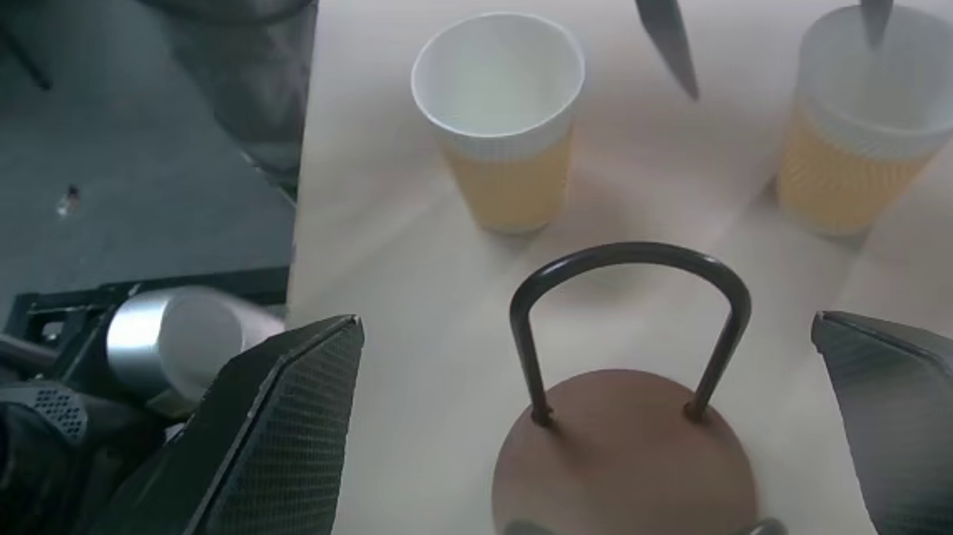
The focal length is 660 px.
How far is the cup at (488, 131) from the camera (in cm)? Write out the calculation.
Real size ≈ 9.4 cm
Endpoints: (474, 217), (508, 14)
Apparent size = √((508 − 474)² + (217 − 14)²) = 206 px
Depth = focal length × real size / apparent size = 660 × 9.4 / 206 = 30.1 cm
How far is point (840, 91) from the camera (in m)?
0.283
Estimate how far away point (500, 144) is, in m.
0.265
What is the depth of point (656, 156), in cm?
35.3
